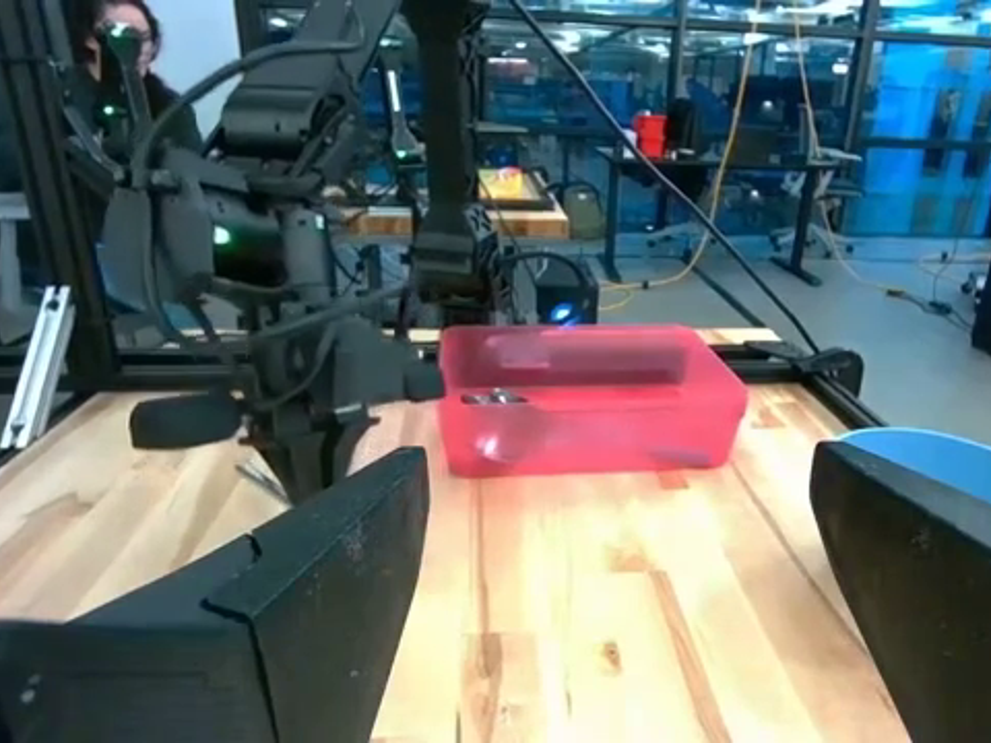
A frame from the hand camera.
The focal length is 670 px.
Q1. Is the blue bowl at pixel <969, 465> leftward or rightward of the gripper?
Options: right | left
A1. right

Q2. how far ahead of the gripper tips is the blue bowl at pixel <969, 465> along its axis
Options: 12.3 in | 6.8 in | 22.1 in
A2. 12.3 in

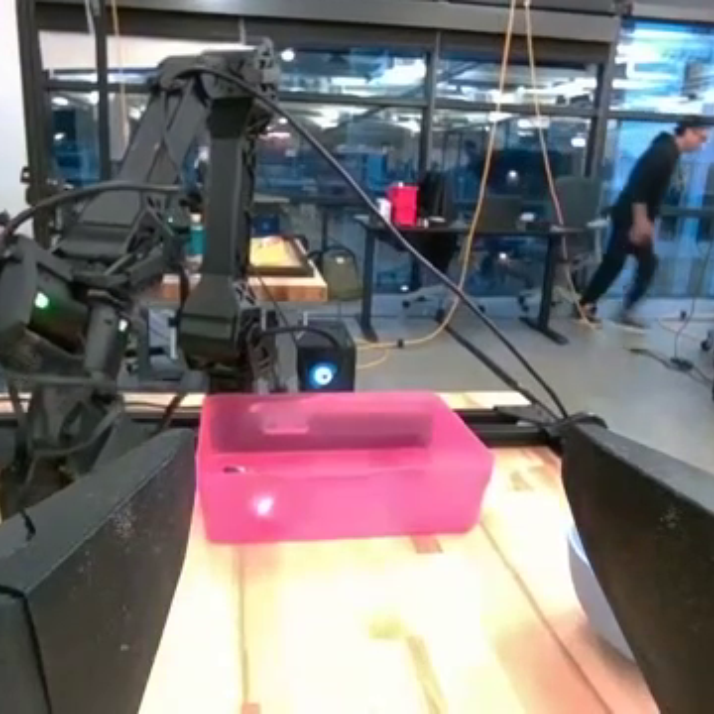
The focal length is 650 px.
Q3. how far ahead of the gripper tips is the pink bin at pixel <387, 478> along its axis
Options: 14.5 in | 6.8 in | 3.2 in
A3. 14.5 in

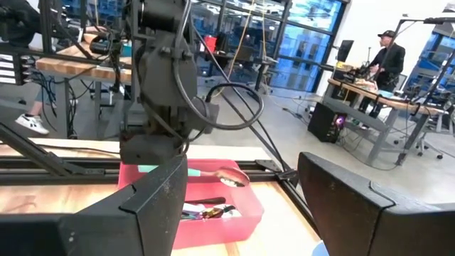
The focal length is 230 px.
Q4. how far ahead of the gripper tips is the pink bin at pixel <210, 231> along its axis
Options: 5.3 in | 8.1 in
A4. 8.1 in

